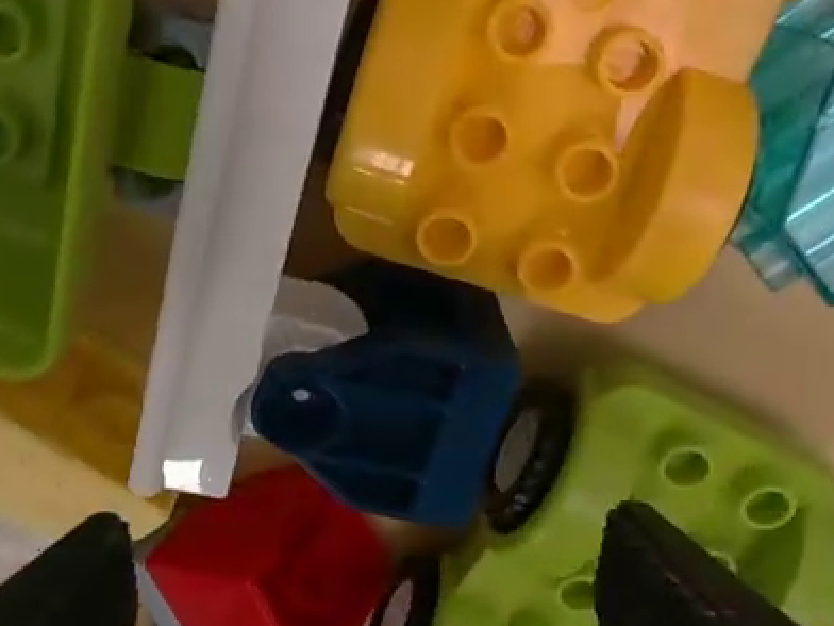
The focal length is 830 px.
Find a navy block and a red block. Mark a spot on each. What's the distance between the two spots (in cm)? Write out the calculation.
Navy block: at (401, 403), depth: about 12.9 cm
Red block: at (275, 582), depth: about 15.8 cm
Offset in the image plane: about 4.5 cm
Depth offset = 15.8 - 12.9 = 2.9 cm
Distance = sqrt(offset in the image plane^2 + depth offset^2) = sqrt(4.5^2 + 2.9^2) = 5.4 cm
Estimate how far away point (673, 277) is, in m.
0.121
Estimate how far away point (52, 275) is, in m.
0.128
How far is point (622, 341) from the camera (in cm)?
15.9
